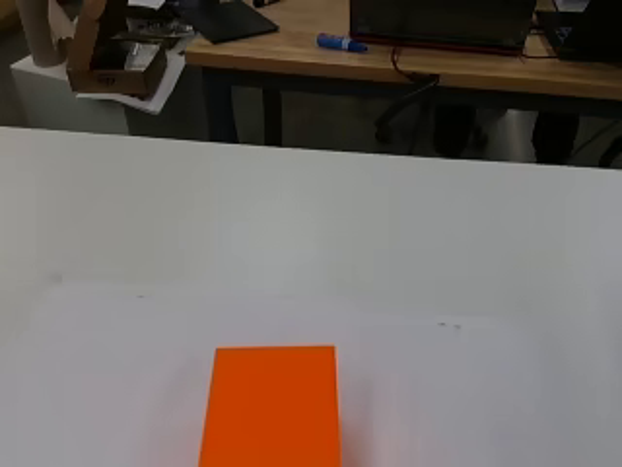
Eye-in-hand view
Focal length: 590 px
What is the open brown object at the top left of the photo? A cardboard box
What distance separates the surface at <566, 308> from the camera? 0.558 meters
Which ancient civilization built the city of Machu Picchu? The Inca civilization built Machu Picchu.
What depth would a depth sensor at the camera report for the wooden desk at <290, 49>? 1.280 meters
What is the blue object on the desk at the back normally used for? Writing or drawing
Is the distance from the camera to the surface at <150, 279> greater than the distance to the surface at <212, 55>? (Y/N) N
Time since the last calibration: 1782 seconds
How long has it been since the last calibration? 1782 seconds
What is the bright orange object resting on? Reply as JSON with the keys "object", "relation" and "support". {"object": "orange block", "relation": "on", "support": "white table"}
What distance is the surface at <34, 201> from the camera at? 0.675 meters
